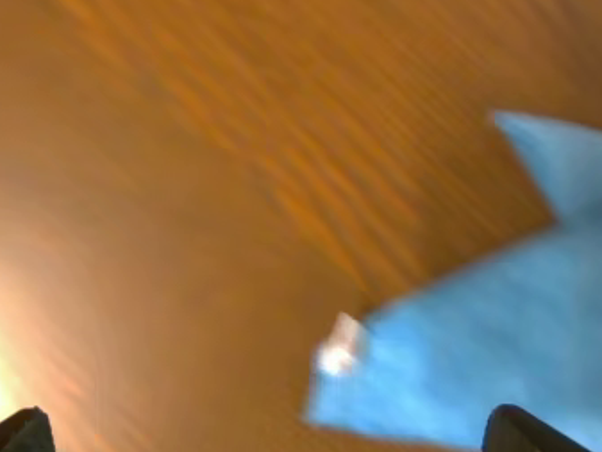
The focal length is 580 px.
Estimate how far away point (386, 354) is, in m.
0.338
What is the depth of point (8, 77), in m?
0.333
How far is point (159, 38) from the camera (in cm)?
34.3
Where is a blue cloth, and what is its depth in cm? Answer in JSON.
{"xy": [577, 329], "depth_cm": 34.9}
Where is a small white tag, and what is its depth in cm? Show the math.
Pixel: (340, 351)
Opposite edges: (328, 374), (356, 320)
Size in the image = √((356 − 328)² + (374 − 320)²) = 61 px
Physical size ≈ 3.5 cm
Depth = focal length × physical size ÷ size in the image = 580 × 3.5 ÷ 61 = 33.3 cm
